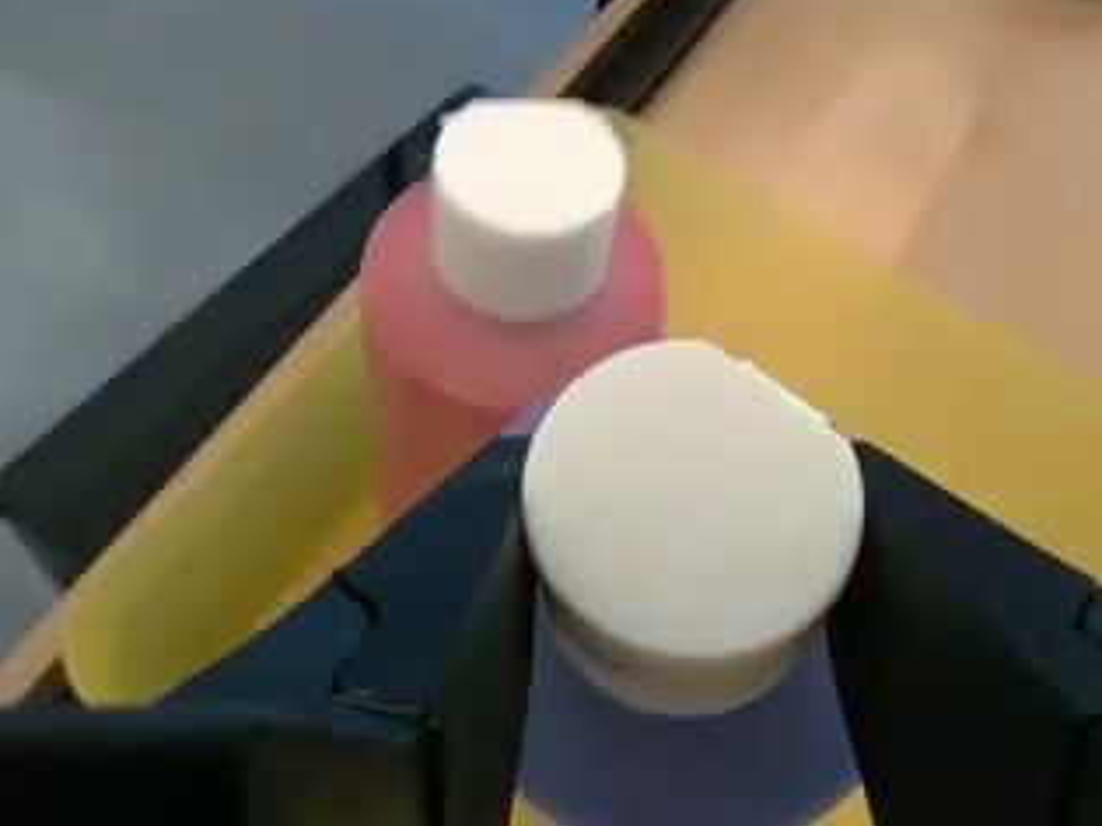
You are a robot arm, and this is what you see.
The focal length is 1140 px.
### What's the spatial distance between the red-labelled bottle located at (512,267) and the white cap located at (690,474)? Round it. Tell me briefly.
Just about 0.08 meters.

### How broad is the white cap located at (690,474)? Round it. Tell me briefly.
Somewhere near 0.03 meters.

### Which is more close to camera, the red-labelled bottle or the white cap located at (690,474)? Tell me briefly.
The white cap is closer to the camera.

